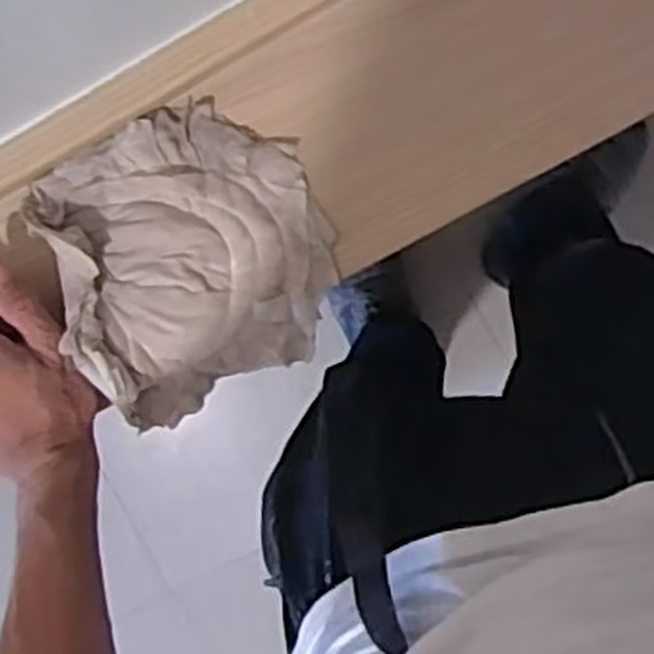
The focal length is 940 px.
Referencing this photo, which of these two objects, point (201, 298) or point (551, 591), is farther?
point (201, 298)

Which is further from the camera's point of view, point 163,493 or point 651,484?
point 163,493

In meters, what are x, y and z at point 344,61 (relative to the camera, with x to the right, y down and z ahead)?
(0.009, -0.152, 0.536)

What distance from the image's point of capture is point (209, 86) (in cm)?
53.4

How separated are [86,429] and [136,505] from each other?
0.90 meters

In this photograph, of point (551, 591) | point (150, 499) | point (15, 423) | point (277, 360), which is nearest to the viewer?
point (551, 591)

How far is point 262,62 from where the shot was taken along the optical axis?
1.738ft

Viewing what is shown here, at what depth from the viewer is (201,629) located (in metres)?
1.46

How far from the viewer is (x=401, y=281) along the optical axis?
1.25 meters

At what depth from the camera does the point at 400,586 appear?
0.51 m

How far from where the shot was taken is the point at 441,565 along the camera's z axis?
0.51 meters

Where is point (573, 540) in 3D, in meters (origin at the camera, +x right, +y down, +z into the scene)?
(0.122, 0.107, 0.512)

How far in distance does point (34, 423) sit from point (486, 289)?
0.98 meters

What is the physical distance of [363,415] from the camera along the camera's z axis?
2.383 ft

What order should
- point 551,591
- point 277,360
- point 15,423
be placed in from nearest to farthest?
1. point 551,591
2. point 15,423
3. point 277,360

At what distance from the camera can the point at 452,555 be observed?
50.7 cm

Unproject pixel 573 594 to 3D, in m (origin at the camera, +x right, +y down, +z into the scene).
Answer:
(0.104, 0.114, 0.439)

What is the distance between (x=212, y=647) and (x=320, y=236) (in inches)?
42.38

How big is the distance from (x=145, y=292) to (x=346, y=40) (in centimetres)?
18.3

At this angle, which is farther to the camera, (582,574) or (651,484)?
(651,484)

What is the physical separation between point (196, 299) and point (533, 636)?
0.788 ft

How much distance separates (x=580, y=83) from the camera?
56.6 cm

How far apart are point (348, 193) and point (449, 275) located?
773 mm
